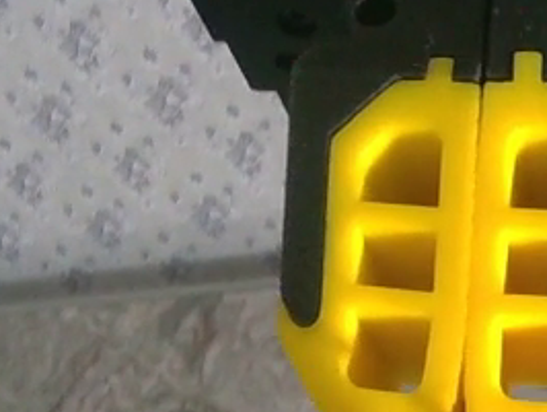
In this photo, of point (17, 116) and point (327, 402), the more distant one is point (17, 116).
Judging by eye, point (432, 221) is 101 mm from the camera.
Point (426, 392) has a depth from the camera of 98 mm.
Looking through the camera, point (476, 58) is about 103 mm away.
The estimated depth of point (276, 128) from the camera is 761 mm.
